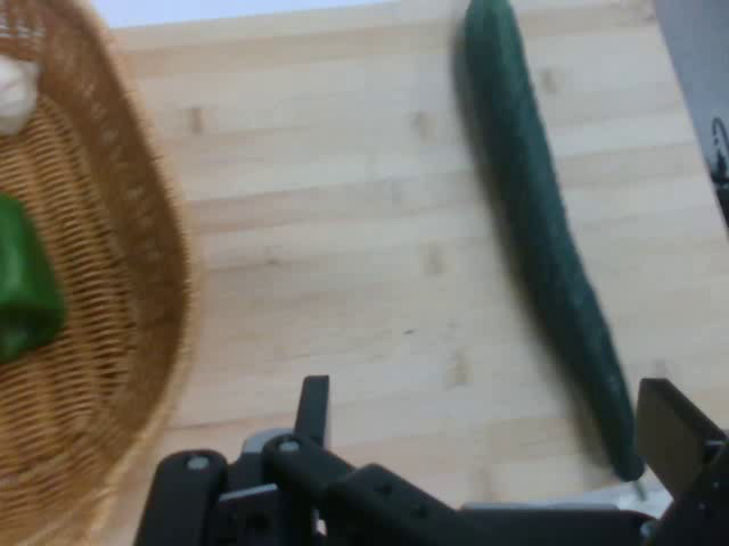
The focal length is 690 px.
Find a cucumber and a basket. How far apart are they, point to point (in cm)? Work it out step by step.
Cucumber: at (545, 226), depth ≈ 41.9 cm
Basket: at (125, 330), depth ≈ 41.0 cm
Offset in the image plane ≈ 25.8 cm
Depth offset = 41.9 - 41.0 = 0.9 cm
Straight-line distance = √(offset in the image plane² + depth offset²) = √(25.8² + 0.9²) = 25.8 cm
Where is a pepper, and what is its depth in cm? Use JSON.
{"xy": [23, 289], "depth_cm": 35.1}
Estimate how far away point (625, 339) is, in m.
0.437
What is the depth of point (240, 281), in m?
0.435
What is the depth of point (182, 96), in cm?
47.3
